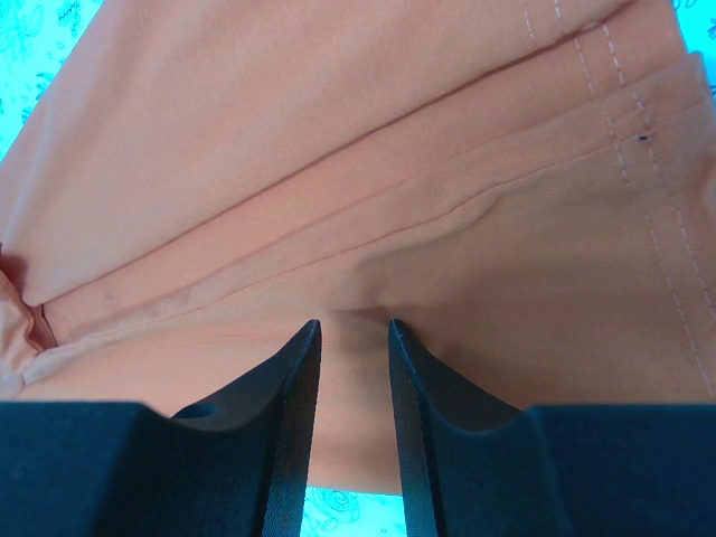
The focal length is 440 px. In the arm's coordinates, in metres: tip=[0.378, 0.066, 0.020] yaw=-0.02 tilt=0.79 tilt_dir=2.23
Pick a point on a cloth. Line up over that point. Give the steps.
Cloth: at (483, 172)
Spot straight below the gripper: (363, 324)
Error right in the image ≈ 0.040 m
Error up in the image ≈ 0.053 m
Image right, in the arm's axes = (cos(yaw), sin(yaw)) = (cos(-0.02), sin(-0.02)) = (1.000, -0.020)
Image up, in the arm's axes = (-sin(yaw), cos(yaw)) = (0.020, 1.000)
Move = error right * image right + error up * image up = 0.040 * (1.000, -0.020) + 0.053 * (0.020, 1.000) = (0.041, 0.052) m
New position = tip + move = (0.378, 0.066) + (0.041, 0.052) = (0.419, 0.118) m
Length of the move = sqrt(0.041^2 + 0.052^2) = 0.066 m
Lined up before moving (within 0.02 m)? 0.066 >= 0.02, so no
